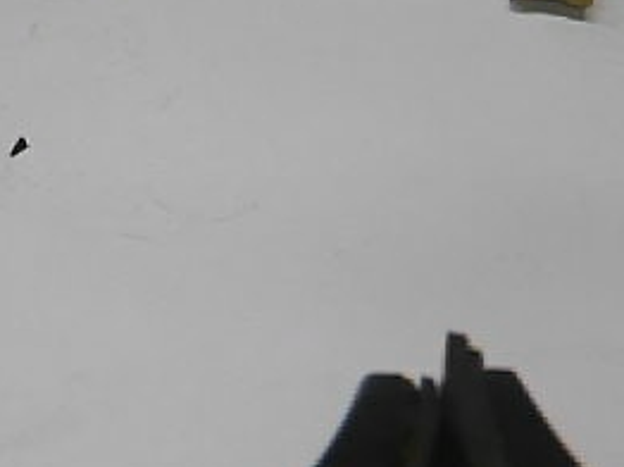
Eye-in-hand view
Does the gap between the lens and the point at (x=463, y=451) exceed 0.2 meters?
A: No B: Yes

A

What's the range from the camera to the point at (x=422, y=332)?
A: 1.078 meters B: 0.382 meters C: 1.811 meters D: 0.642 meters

B

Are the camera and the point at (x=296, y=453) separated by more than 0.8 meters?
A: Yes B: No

B

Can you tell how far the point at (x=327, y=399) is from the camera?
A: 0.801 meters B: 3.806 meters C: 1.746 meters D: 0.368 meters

D

